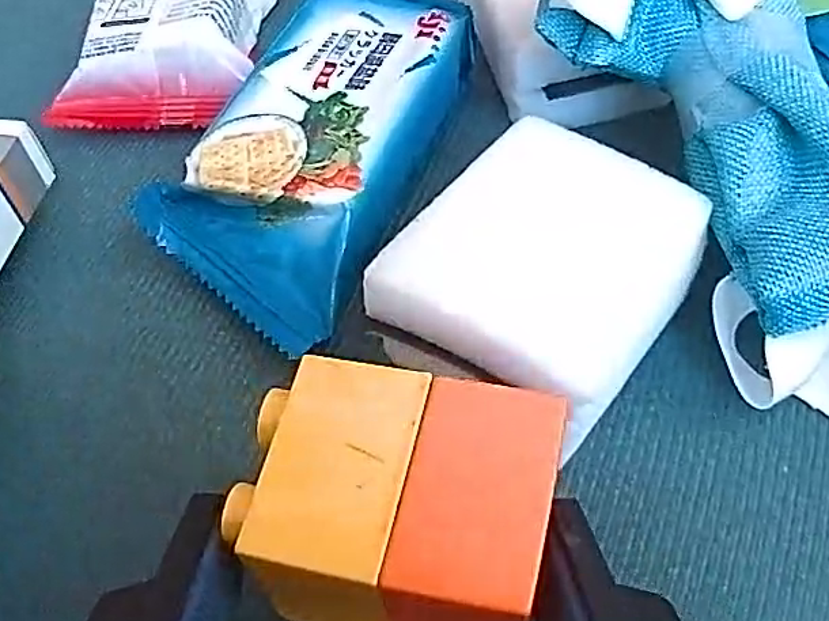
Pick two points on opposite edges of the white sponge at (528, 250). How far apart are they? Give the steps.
Actual size ≈ 4.6 cm
Edges: (443, 189), (654, 342)
Size in the image = sqrt((654 - 443)^2 + (342 - 189)^2) = 261 px
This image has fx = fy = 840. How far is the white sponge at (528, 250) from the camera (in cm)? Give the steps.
Distance from the camera = focal length * actual size / size in the image = 840 * 4.6 / 261 = 14.8 cm
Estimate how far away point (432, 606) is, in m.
0.098
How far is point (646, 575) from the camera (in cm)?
12.8
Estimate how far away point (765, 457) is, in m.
0.137
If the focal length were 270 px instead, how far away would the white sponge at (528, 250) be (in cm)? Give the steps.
Distance from the camera = focal length * actual size / size in the image = 270 * 4.6 / 261 = 4.8 cm
